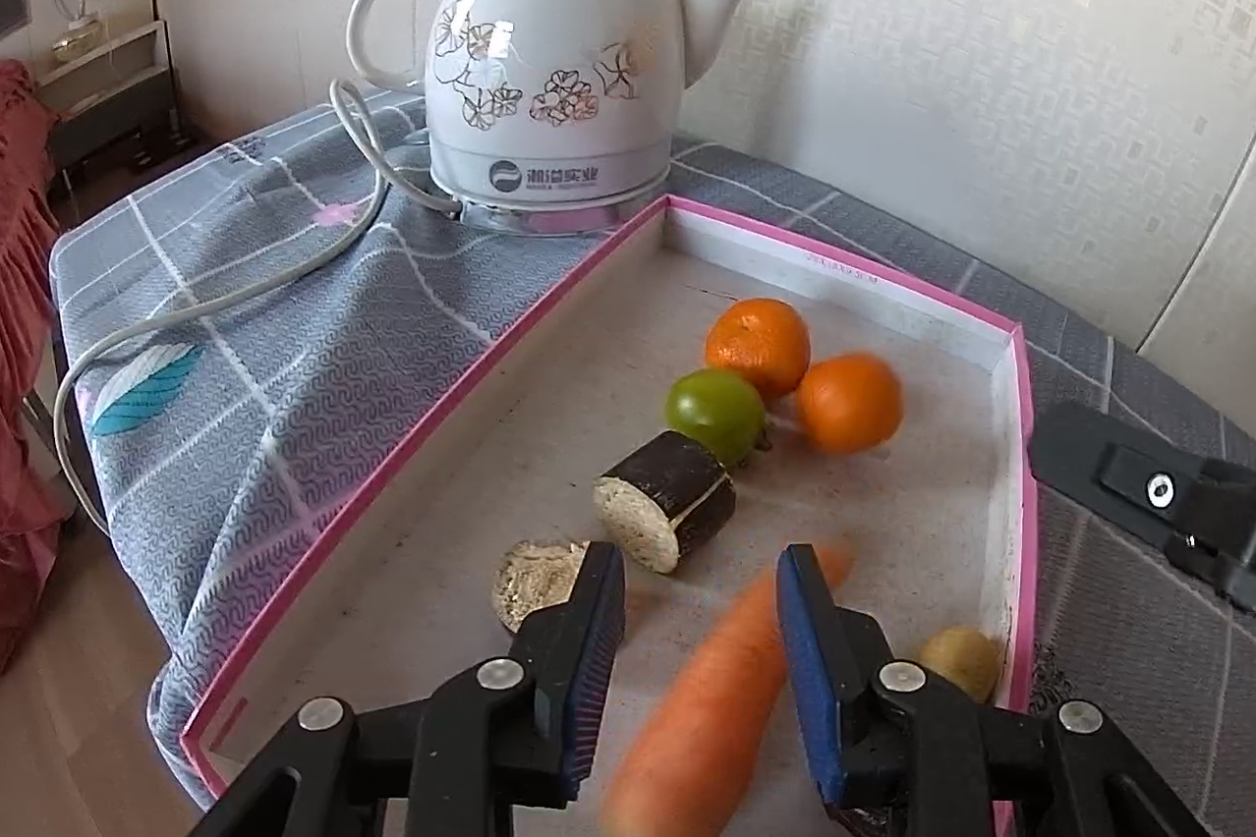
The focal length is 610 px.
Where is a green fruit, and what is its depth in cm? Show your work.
Location: (714, 414)
Endpoints: (676, 381), (763, 443)
Apparent size = √((763 - 676)² + (443 - 381)²) = 107 px
Physical size ≈ 3.5 cm
Distance = focal length · physical size / apparent size = 610 · 3.5 / 107 = 20.0 cm
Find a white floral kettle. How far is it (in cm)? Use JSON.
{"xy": [560, 81], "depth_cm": 25.1}
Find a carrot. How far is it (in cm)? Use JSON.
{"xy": [702, 718], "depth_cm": 12.5}
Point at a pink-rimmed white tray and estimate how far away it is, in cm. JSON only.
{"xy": [1014, 423], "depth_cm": 22.2}
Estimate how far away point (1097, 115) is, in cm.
27.5
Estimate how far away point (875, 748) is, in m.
0.066
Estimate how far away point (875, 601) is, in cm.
18.1
